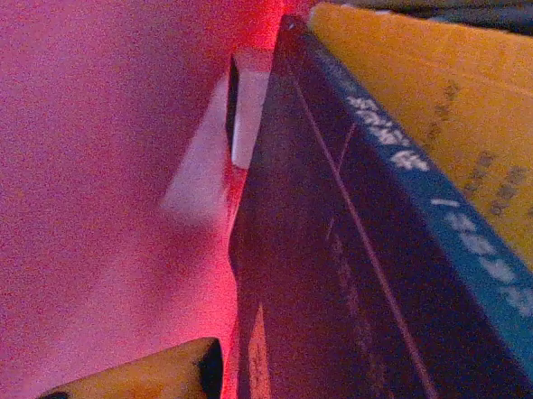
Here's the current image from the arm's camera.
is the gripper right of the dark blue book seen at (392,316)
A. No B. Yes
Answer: A.
